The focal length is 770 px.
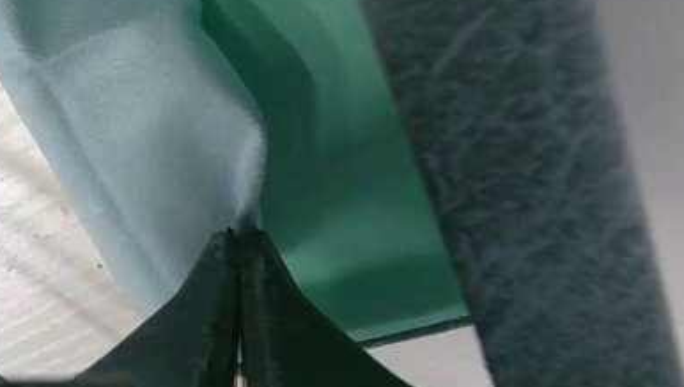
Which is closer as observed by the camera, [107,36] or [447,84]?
[447,84]

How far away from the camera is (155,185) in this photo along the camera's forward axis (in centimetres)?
15.4

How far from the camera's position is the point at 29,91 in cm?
14.8

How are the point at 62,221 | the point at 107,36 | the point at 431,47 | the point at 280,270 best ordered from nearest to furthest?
the point at 431,47 → the point at 280,270 → the point at 107,36 → the point at 62,221

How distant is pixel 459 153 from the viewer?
0.217ft

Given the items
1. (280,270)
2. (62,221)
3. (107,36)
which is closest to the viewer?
(280,270)

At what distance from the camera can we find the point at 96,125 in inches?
5.89

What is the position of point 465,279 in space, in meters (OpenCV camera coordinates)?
(0.011, 0.007, 0.071)

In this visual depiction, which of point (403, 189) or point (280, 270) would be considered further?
point (403, 189)

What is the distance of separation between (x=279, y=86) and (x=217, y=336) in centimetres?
7.1

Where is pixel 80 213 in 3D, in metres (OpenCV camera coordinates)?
(-0.058, 0.004, 0.164)

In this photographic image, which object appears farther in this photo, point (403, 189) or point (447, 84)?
point (403, 189)

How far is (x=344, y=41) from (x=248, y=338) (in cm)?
7.1

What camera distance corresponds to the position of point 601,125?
0.065 meters

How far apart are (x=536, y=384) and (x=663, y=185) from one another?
94 millimetres

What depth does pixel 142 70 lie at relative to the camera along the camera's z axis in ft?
0.474

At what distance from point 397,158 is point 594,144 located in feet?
0.296

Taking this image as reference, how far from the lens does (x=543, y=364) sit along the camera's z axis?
0.074 m

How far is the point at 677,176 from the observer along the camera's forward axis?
15.5 cm

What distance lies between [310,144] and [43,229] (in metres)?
0.069

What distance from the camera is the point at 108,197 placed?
0.158 metres

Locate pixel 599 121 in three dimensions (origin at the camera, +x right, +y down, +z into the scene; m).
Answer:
(0.020, -0.006, 0.064)

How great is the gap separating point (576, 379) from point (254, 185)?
0.288 feet
